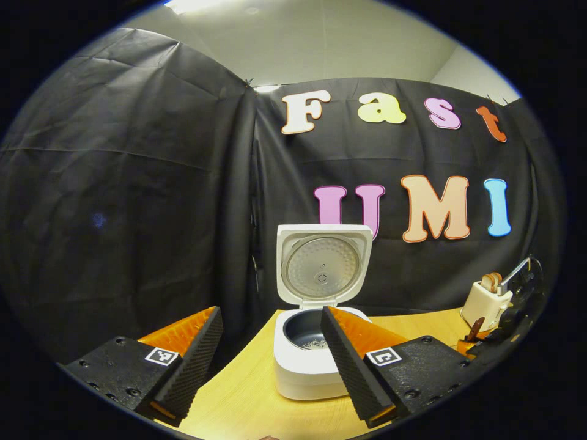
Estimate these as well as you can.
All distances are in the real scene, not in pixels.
How far off is the spot at (139, 227) from the spot at (284, 329)?
44cm.
Please report how much more distance separates the camera from the spot at (380, 312) than from the spot at (188, 293).
22cm.
From where this photo was taken, how far away is the spot at (145, 143)?
36cm.
the spot at (181, 197) or the spot at (230, 229) nearer to camera
The spot at (181, 197).
How far does the spot at (284, 329) lie from the point of view of this shot?
37cm.
